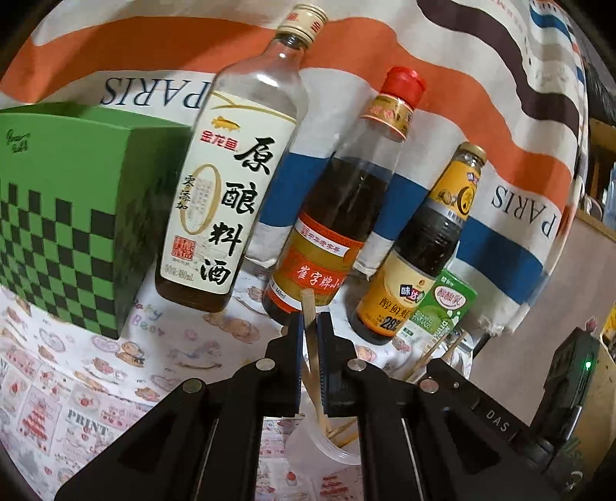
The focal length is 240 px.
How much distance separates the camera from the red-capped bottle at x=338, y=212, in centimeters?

~17.7cm

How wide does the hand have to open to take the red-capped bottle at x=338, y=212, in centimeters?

~5.7cm

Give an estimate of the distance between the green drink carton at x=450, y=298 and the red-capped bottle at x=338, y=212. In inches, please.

~7.7in

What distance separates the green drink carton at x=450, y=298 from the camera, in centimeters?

~25.7cm

